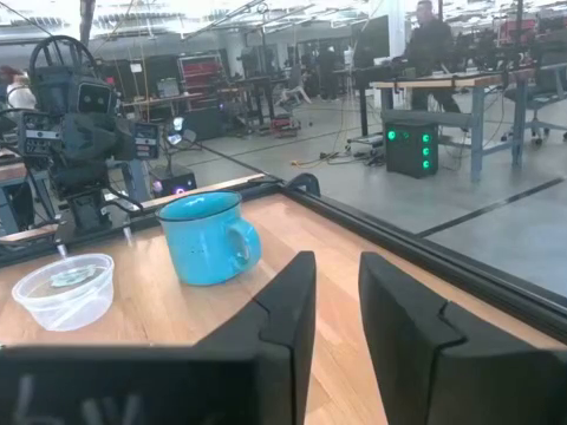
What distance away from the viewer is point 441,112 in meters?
3.266

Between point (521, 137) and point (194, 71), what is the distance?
3.792 meters

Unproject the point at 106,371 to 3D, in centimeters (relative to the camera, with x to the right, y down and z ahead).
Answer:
(-1.6, 1.5, 3.6)

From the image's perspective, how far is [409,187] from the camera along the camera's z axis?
3.324 metres

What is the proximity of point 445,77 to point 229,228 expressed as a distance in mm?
2956

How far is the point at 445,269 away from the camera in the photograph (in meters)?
0.431

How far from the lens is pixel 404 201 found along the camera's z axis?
300.5 cm

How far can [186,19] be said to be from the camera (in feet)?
15.599

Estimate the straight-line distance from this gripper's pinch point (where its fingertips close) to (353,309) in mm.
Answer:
312

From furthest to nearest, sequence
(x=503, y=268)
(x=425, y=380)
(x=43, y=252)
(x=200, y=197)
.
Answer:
(x=503, y=268) > (x=43, y=252) > (x=200, y=197) > (x=425, y=380)

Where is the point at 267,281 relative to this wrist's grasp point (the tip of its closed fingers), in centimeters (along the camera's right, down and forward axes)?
(-3.5, 6.8, 37.8)

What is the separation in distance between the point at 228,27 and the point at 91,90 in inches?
189.83

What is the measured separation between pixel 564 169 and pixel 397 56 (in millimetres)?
1795

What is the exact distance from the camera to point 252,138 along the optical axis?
5.195 metres

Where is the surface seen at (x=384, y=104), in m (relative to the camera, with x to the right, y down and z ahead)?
(0.959, -1.022, 3.590)

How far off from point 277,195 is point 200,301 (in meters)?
0.390

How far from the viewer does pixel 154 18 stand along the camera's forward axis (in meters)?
4.667

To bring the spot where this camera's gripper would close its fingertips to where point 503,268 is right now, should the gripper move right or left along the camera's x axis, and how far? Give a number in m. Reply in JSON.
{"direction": "right", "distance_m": 1.136}

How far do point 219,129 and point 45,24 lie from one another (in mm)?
2227

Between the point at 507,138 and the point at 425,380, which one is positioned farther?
the point at 507,138

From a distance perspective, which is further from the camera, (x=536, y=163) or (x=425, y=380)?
(x=536, y=163)

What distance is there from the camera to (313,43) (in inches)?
194.14

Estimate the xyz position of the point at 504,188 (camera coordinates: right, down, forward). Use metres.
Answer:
(1.776, -0.194, 2.981)

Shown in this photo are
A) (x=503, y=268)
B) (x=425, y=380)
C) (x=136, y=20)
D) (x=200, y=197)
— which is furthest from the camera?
(x=136, y=20)

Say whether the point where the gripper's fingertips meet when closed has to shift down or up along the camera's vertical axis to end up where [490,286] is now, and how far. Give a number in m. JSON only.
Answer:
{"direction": "down", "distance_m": 0.057}

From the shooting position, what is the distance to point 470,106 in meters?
3.396
